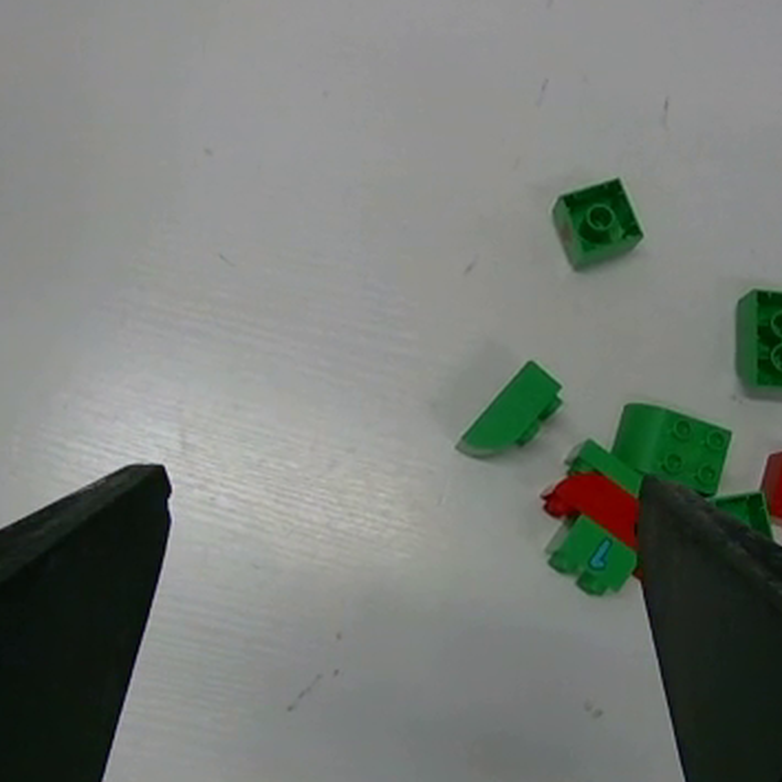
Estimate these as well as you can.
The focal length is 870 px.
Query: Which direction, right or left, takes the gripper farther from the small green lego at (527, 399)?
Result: Left
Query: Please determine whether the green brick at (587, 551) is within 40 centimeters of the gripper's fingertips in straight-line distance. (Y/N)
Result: Y
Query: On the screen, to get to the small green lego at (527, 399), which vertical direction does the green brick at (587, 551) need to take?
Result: Up
